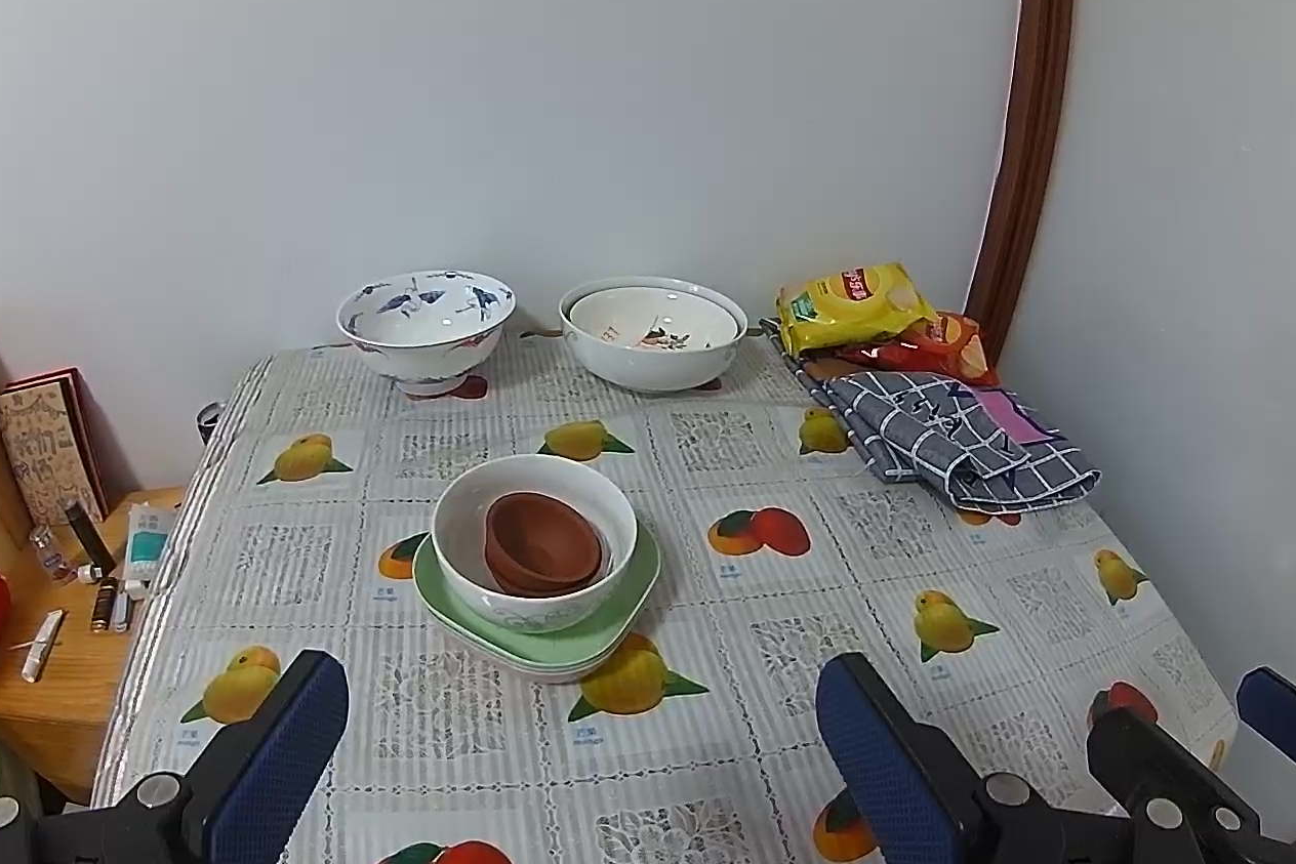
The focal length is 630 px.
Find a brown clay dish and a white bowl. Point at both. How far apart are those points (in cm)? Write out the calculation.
Brown clay dish: pixel (543, 548), depth ≈ 38.7 cm
White bowl: pixel (590, 492), depth ≈ 41.0 cm
Gap in the image plane ≈ 4.5 cm
Depth gap = 41.0 - 38.7 = 2.3 cm
Total distance = √(gap in the image plane² + depth gap²) = √(4.5² + 2.3²) = 5.1 cm
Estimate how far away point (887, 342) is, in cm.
66.5
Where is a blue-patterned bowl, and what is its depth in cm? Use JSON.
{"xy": [424, 326], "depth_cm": 66.7}
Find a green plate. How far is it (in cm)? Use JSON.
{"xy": [590, 641], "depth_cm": 35.9}
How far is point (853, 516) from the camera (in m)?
0.50
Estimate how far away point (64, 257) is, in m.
0.55
